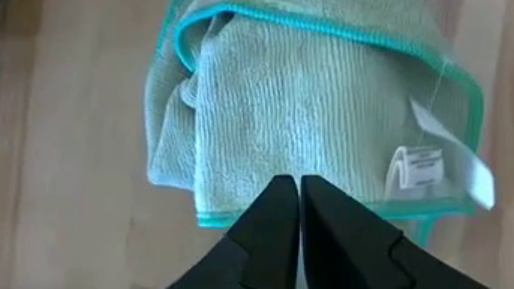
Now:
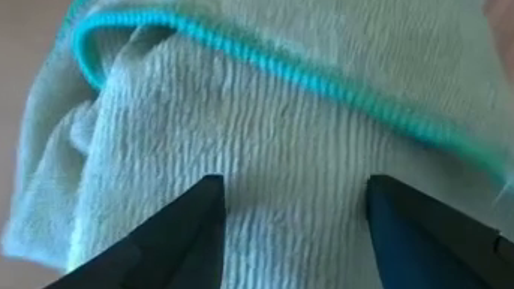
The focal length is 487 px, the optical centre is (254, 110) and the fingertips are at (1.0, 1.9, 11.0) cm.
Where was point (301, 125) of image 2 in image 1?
[311, 52]
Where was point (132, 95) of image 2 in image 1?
[216, 55]
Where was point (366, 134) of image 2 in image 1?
[348, 49]
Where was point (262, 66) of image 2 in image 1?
[283, 24]
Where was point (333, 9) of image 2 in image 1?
out of view
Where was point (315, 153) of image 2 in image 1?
[322, 65]
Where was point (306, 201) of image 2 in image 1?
[321, 91]
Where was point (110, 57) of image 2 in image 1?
[198, 41]
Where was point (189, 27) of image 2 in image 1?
[239, 10]
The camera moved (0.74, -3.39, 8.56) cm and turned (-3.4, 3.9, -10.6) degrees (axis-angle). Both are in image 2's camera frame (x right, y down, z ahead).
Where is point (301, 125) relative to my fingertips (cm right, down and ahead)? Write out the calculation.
In image 1: (311, 52)
Lens distortion: small
With the camera's turn undone = (311, 52) rotated by (3.4, -3.9, 10.6) degrees = (290, 32)
Parallax in y = 32 − 125 = -93 px
Pixels from centre = 32 − 110 = -78 px
Depth = (focal length × move down − pixels from centre × move ahead) / parallax = (487 × (-3.39) − (-78) × 8.56) / (-93) = (-1650.93 − (-667.68)) / (-93) = -983.25 / (-93) = 10.6 cm
Right of the camera = (x − centre x) × depth / focal length = (301 − 254) × 10.6 / 487 = 1.0 cm
Down from the camera = (y − centre y) × depth / focal length = (125 − 110) × 10.6 / 487 = 0.3 cm
From the fingertips = (right, down, depth) − fingertips = (1.0, 0.3, 10.6) − (1.0, 1.9, 11.0) = (0.0, -1.6, -0.4) cm
Between the fingers? maybe
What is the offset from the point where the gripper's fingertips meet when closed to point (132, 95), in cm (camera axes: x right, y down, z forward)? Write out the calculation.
In image 1: (216, 55)
Lens distortion: small
With the camera's turn undone = (216, 55) rotated by (3.4, -3.9, 10.6) degrees = (196, 16)
Parallax in y = 16 − 95 = -79 px
Pixels from centre = 16 − 110 = -94 px
Depth = (focal length × move down − pixels from centre × move ahead) / parallax = (487 × (-3.39) − (-94) × 8.56) / (-79) = (-1650.93 − (-804.64)) / (-79) = -846.29 / (-79) = 10.7 cm
Right of the camera = (x − centre x) × depth / focal length = (132 − 254) × 10.7 / 487 = -2.7 cm
Down from the camera = (y − centre y) × depth / focal length = (95 − 110) × 10.7 / 487 = -0.3 cm
From the fingertips = (right, down, depth) − fingertips = (-2.7, -0.3, 10.7) − (1.0, 1.9, 11.0) = (-3.7, -2.2, -0.3) cm
Between the fingers? no
